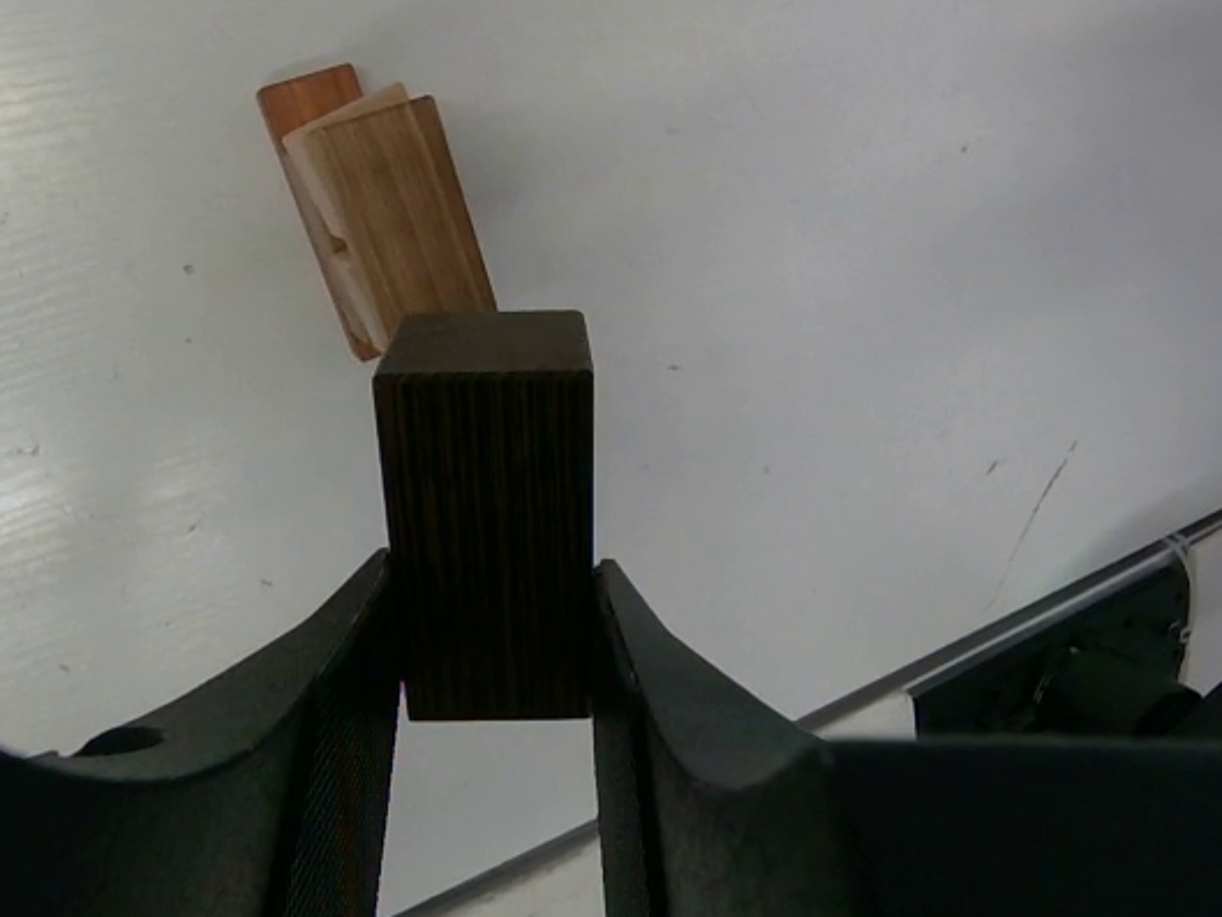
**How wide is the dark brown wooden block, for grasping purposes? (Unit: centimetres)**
2.9 cm

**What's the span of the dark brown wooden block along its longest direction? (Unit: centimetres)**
6.4 cm

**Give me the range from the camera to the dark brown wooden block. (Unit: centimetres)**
12.2 cm

